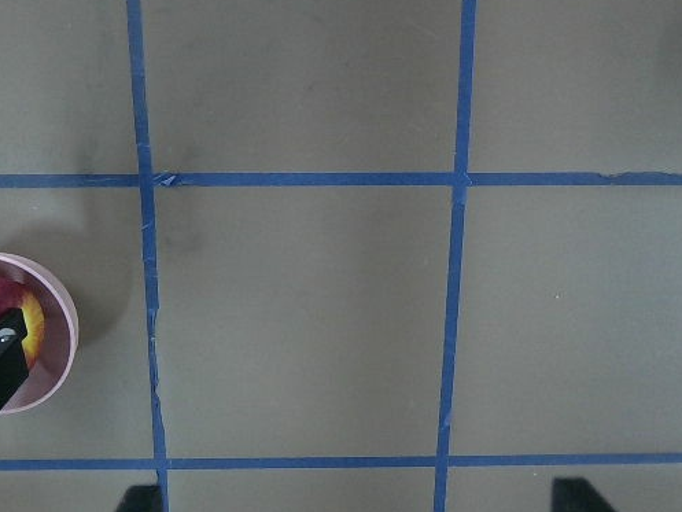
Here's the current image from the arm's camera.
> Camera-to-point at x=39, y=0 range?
43.4 centimeters
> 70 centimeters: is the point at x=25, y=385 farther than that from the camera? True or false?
false
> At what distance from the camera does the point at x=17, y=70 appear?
44.3 centimeters
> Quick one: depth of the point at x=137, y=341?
49.6 centimeters
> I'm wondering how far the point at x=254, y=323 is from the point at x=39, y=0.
27.8 centimeters
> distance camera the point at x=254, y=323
49.8 centimeters
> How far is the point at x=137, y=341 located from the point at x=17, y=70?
21.8 centimeters
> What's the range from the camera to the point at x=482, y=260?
50.0 centimeters
